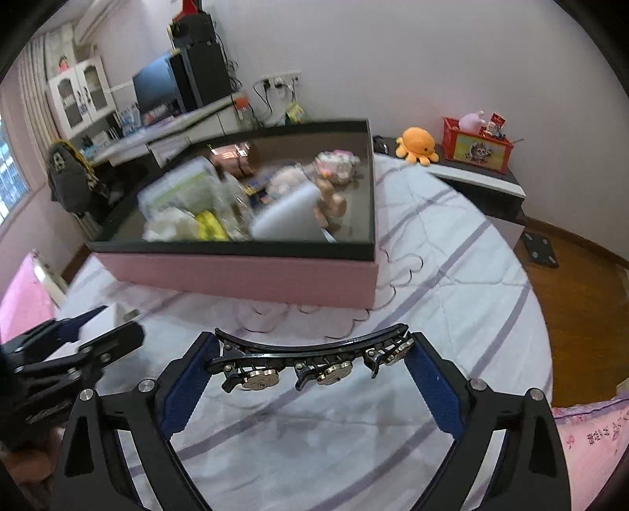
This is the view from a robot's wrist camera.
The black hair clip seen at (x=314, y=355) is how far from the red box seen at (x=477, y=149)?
Around 1164 millimetres.
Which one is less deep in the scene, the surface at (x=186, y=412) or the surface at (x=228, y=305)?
The surface at (x=186, y=412).
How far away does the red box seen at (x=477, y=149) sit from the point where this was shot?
Around 789 millimetres.
